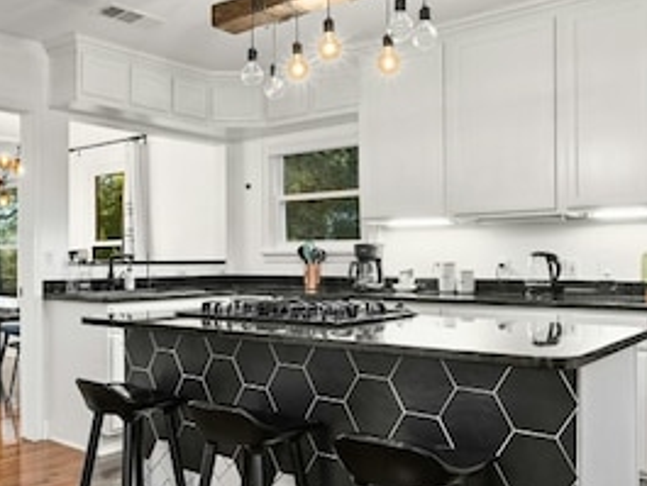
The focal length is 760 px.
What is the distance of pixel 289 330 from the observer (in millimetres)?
2507

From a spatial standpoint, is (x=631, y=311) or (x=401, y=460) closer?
(x=401, y=460)

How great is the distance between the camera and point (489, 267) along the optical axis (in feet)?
16.3

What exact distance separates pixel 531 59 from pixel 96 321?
291cm

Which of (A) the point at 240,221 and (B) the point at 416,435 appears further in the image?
(A) the point at 240,221

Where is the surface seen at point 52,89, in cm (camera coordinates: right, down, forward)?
(-177, -100, 481)

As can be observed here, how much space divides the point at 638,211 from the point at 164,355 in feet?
8.81

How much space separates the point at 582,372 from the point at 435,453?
0.43 metres

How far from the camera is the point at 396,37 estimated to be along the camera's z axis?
266 centimetres

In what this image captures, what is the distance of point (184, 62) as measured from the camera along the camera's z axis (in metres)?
5.37

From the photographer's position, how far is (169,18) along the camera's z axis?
4.42 meters

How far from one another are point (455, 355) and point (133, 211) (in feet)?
16.4

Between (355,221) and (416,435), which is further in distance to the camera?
(355,221)

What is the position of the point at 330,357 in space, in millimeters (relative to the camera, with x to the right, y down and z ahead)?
(15, 384, 2541)

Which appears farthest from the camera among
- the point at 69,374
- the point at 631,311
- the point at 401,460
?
the point at 69,374

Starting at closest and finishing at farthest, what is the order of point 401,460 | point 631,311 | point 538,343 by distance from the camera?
point 401,460 → point 538,343 → point 631,311

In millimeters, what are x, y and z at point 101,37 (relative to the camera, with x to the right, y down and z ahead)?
(-1426, -1303, 4754)

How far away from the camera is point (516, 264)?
191 inches

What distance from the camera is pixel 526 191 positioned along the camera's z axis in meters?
4.48

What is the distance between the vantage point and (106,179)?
7.59 meters

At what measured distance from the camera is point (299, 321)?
271cm

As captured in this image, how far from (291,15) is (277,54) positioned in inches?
97.3

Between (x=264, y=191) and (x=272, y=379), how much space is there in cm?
351
